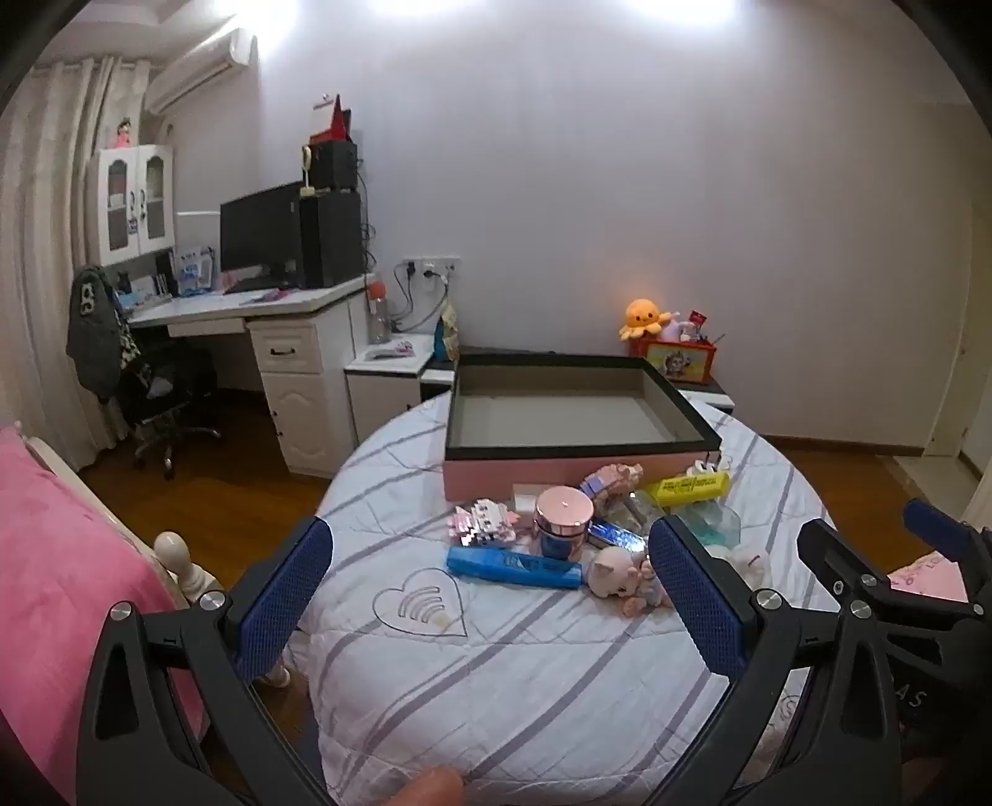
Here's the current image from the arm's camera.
What would a ruler say the pink-lidded jar seen at (563, 510) is, lengthwise?
[A] 1.7 cm [B] 5.7 cm [C] 3.1 cm
[B]
What does the pink-lidded jar seen at (563, 510) measure across?
[A] 3.9 cm [B] 2.4 cm
[A]
Find the depth of the pink-lidded jar seen at (563, 510).
[A] 6.2 cm [B] 10.2 cm [C] 16.6 cm [D] 27.2 cm
[D]
